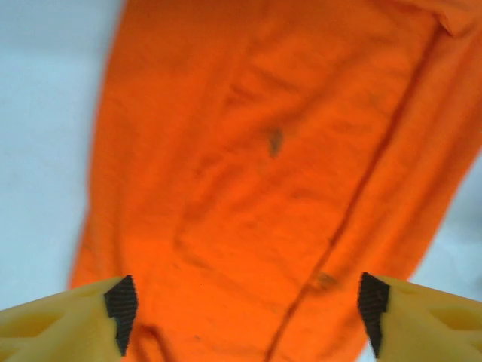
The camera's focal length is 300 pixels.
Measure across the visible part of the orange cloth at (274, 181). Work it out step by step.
Actual size ~ 27.3 cm
Endpoints: (90, 181), (459, 181)
Size in pixels = 459 - 90 = 369 px
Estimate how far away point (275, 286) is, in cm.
23.5
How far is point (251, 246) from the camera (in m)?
0.221
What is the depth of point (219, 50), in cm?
17.6
